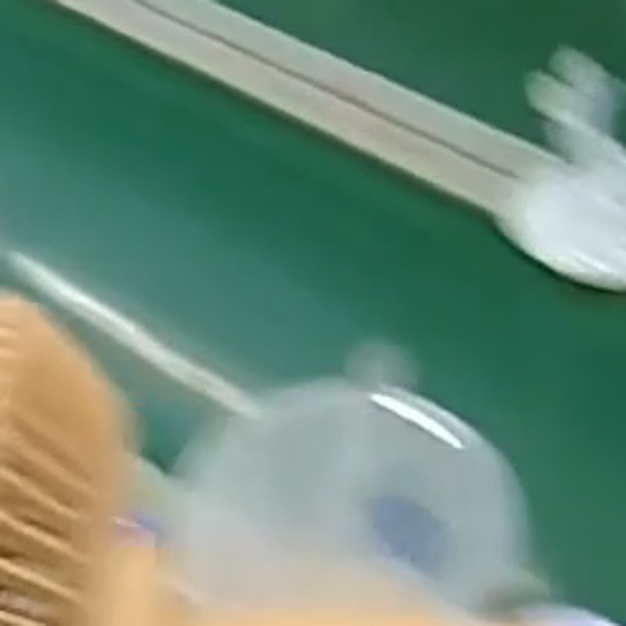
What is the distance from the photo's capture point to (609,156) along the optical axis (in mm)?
885

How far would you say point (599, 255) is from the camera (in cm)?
89.4

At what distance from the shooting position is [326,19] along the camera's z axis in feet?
5.308

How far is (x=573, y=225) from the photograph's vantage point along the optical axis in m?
0.900

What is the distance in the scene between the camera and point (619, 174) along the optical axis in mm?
880

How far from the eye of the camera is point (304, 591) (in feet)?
1.878

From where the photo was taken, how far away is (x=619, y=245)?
0.884 meters

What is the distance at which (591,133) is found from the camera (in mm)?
888

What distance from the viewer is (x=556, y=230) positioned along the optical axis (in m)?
0.908
